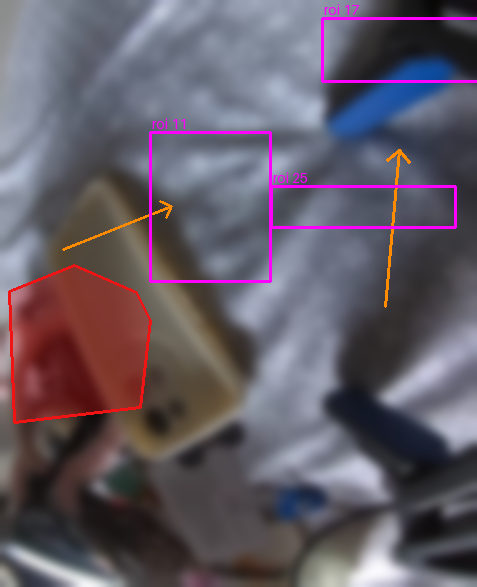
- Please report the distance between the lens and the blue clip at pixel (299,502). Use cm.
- 13.3cm
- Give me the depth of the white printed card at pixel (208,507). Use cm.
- 15.5cm
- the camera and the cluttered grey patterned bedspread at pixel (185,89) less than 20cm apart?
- yes
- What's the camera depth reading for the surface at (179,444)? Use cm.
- 14.2cm
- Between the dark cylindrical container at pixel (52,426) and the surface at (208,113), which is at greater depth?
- the dark cylindrical container at pixel (52,426)
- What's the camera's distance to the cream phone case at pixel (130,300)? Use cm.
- 16.5cm
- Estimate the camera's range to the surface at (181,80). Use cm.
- 13.0cm
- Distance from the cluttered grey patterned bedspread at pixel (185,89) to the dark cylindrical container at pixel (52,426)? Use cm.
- 22.0cm
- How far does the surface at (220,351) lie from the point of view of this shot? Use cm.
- 14.2cm
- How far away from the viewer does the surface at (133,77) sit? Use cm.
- 14.9cm
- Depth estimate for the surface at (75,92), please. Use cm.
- 18.8cm
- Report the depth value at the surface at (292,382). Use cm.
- 13.0cm
